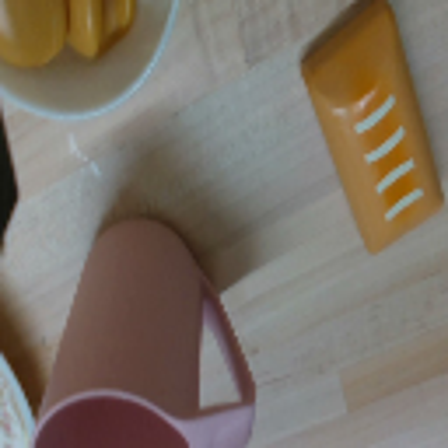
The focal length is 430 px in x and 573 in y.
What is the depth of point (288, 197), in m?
0.254
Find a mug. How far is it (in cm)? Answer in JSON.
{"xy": [141, 341], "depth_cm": 19.2}
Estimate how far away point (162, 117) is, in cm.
23.6
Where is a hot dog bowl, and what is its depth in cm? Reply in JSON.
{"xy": [78, 61], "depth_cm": 19.8}
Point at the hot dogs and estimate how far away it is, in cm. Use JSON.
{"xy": [78, 26], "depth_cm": 19.2}
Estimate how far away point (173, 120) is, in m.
0.236
